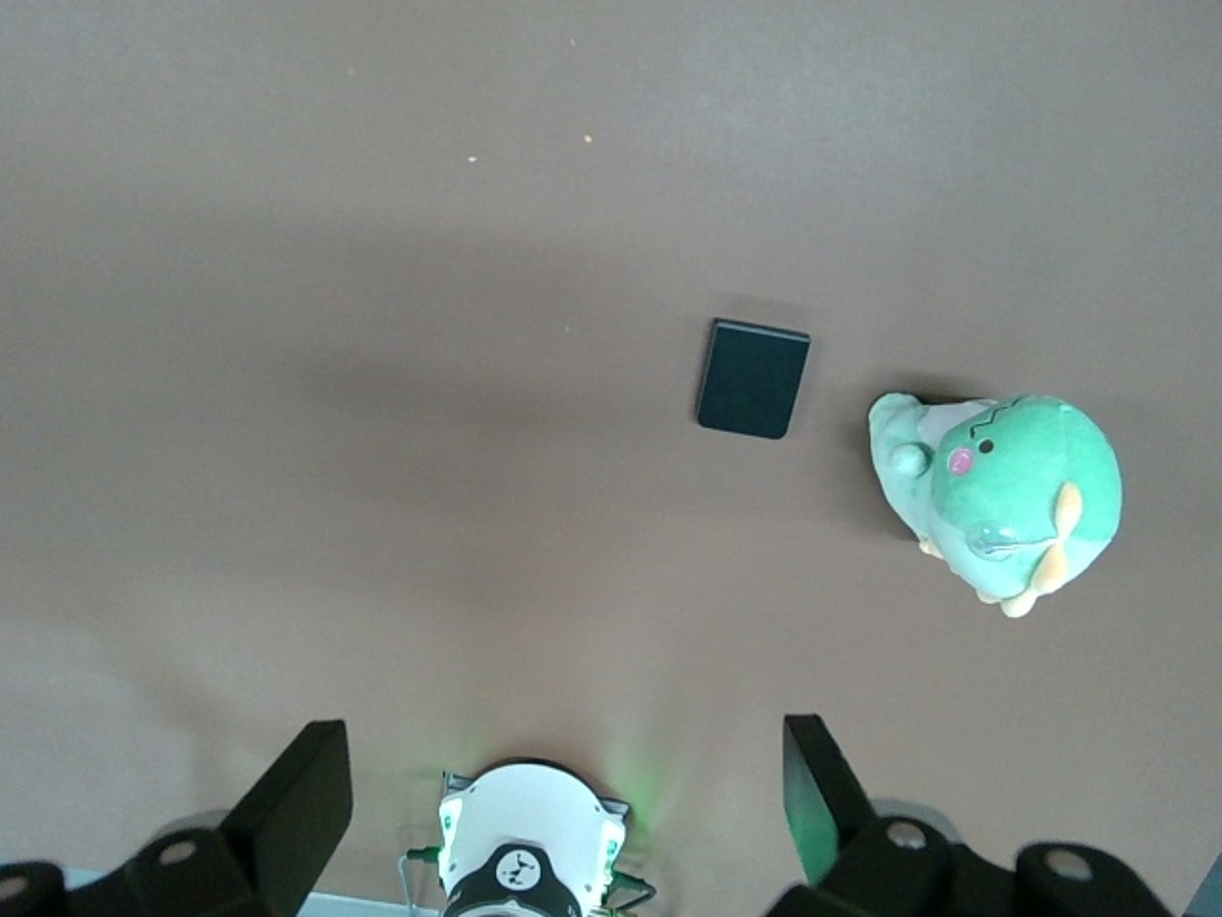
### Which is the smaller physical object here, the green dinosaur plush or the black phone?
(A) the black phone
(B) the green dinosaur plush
(A) the black phone

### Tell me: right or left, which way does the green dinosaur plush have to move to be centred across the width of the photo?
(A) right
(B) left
(B) left

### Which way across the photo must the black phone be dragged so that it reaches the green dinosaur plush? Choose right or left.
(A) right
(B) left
(A) right

